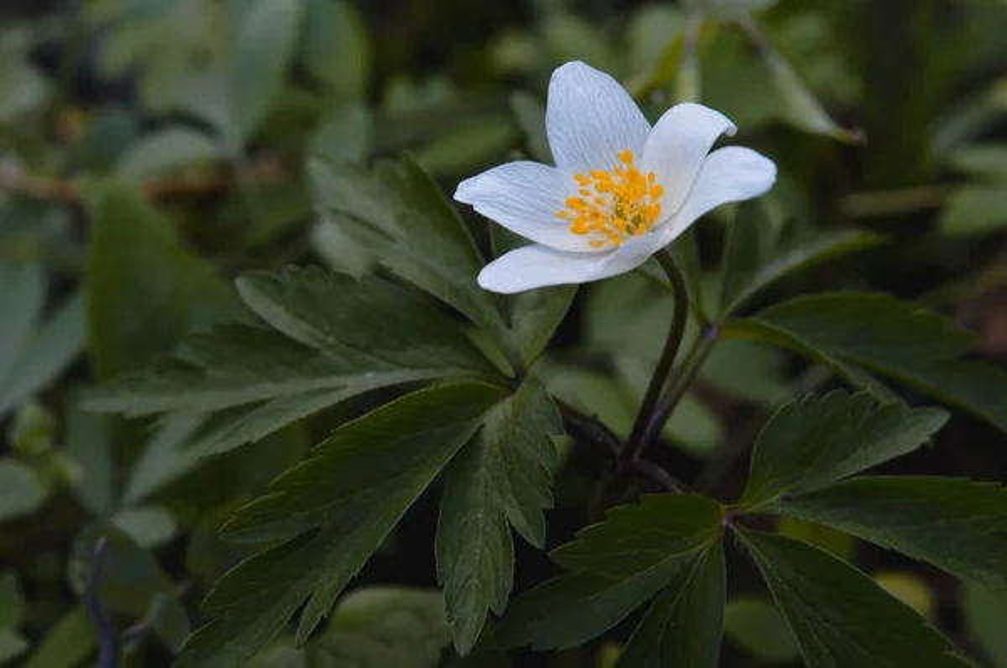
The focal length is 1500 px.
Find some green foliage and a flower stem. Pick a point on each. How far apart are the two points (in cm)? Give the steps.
Green foliage: at (494, 506), depth ≈ 14.0 cm
Flower stem: at (662, 365), depth ≈ 15.1 cm
Offset in the image plane ≈ 2.1 cm
Depth offset = 15.1 − 14.0 = 1.1 cm
Distance = √(offset in the image plane² + depth offset²) = √(2.1² + 1.1²) = 2.4 cm
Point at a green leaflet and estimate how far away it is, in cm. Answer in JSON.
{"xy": [299, 356], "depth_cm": 15.6}
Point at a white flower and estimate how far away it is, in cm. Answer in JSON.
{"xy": [610, 183], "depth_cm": 15.0}
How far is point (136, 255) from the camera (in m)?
0.204
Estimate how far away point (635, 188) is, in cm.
15.0
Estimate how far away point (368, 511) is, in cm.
14.4
